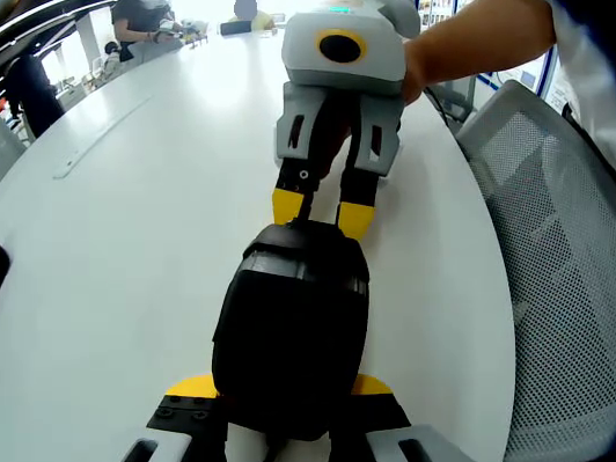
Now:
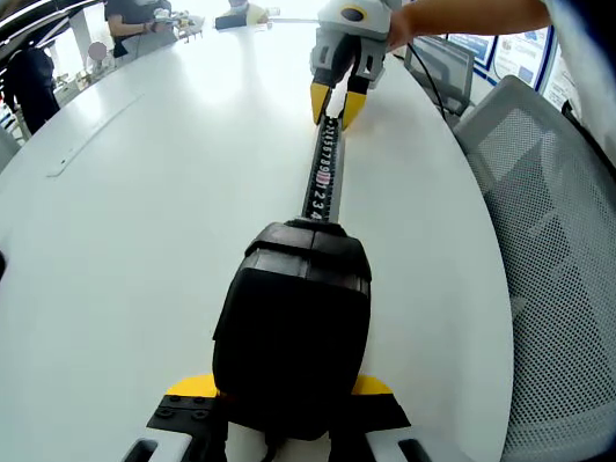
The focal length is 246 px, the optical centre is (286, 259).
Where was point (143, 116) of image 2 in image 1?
[148, 119]
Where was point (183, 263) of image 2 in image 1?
[187, 264]
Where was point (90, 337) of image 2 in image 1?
[93, 335]
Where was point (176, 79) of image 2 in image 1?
[181, 83]
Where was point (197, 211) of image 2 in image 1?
[201, 213]
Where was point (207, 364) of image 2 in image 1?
[207, 365]
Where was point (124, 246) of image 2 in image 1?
[128, 246]
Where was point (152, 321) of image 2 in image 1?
[154, 320]
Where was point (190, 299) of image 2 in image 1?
[193, 299]
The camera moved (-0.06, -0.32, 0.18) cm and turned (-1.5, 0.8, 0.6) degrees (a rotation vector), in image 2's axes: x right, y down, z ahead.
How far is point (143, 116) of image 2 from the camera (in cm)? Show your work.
In image 1: (148, 119)
Lens distortion: too large to triangulate
Estimated depth ~ 31.0 cm
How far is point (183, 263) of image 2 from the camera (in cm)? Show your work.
In image 1: (187, 264)
Lens distortion: too large to triangulate
Estimated depth ~ 17.4 cm
